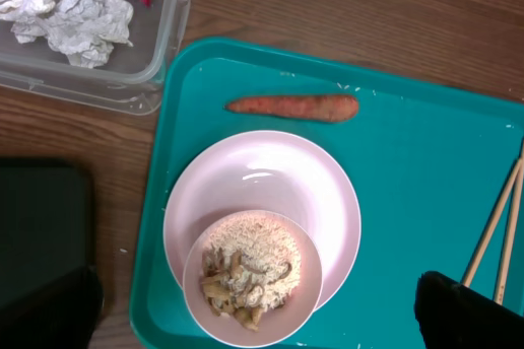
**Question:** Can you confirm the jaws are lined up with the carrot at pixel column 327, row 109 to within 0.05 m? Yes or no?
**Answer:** No

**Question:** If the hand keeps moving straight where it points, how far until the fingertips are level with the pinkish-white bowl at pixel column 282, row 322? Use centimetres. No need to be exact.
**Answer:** 14 cm along the approach axis.

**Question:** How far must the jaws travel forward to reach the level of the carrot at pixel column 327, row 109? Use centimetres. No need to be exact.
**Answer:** Roughly 23 cm.

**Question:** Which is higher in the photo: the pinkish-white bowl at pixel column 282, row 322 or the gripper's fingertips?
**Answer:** In the photo, the gripper's fingertips appear higher than the pinkish-white bowl at pixel column 282, row 322.

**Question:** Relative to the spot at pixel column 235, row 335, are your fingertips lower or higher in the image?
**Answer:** The fingertips are higher in the image.

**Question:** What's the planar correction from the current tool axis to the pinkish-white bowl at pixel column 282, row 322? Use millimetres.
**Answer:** It's 21 mm to the right and 187 mm down.

